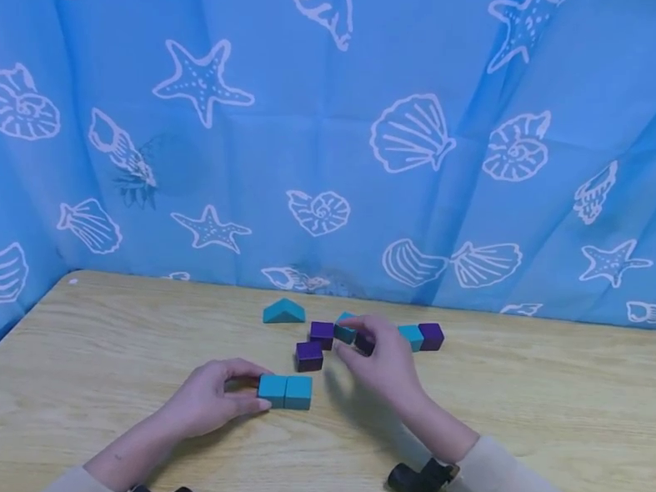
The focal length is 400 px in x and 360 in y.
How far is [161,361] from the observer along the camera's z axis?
1.635ft

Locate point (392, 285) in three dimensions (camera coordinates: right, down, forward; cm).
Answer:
(9.6, 6.6, 58.8)

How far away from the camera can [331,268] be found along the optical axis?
0.594 meters

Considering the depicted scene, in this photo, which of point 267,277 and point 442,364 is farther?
point 267,277

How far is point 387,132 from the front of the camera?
1.464 feet

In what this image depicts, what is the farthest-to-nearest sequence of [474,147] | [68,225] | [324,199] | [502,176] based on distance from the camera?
[68,225] > [324,199] > [502,176] > [474,147]

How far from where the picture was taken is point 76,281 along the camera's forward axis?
617 mm

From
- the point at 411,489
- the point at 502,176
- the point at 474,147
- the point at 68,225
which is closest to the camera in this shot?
the point at 411,489

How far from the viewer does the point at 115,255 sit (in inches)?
23.99

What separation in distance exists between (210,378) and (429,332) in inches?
11.34

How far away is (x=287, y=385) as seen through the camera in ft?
1.470

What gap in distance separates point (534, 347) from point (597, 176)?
0.280 m

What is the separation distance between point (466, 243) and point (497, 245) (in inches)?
1.55

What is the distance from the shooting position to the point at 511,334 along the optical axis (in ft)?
1.873

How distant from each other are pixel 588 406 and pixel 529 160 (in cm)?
34.8

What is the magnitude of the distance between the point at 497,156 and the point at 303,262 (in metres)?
0.304

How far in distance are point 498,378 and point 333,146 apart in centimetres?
39.0

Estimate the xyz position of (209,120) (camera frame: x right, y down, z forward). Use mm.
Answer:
(-126, -148, 434)

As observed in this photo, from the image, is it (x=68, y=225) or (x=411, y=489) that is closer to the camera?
(x=411, y=489)

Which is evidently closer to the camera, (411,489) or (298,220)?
(411,489)

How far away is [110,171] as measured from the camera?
51.1 cm

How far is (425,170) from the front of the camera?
46.3 cm

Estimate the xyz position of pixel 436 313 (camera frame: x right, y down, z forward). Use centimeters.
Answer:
(17.0, 11.7, 61.1)
